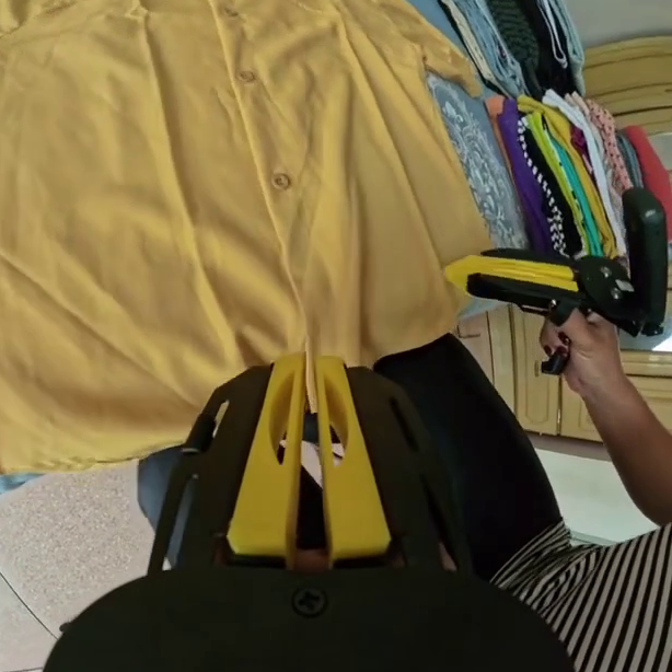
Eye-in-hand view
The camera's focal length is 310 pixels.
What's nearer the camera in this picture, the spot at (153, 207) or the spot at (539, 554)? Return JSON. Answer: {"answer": "spot at (153, 207)"}
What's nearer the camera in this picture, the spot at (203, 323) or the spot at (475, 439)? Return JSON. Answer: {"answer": "spot at (203, 323)"}
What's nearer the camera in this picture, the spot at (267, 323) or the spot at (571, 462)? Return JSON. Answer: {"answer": "spot at (267, 323)"}
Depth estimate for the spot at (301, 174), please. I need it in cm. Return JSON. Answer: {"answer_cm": 26.5}
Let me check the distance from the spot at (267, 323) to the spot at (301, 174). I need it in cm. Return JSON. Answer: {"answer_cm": 14.5}
